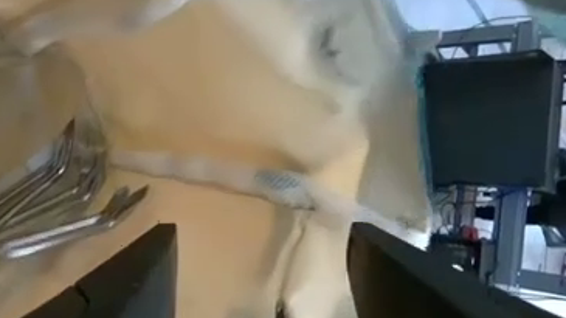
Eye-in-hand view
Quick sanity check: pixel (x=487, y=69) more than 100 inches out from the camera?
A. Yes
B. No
B. No
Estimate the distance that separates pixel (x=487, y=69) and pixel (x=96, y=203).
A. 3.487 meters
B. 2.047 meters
B. 2.047 meters
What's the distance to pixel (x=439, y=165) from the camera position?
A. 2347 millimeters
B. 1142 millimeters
A. 2347 millimeters
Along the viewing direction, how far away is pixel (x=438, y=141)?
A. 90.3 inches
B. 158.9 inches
A. 90.3 inches
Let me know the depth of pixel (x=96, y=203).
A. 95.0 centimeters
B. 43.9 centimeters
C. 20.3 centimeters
C. 20.3 centimeters
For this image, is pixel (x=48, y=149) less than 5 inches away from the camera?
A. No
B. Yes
A. No
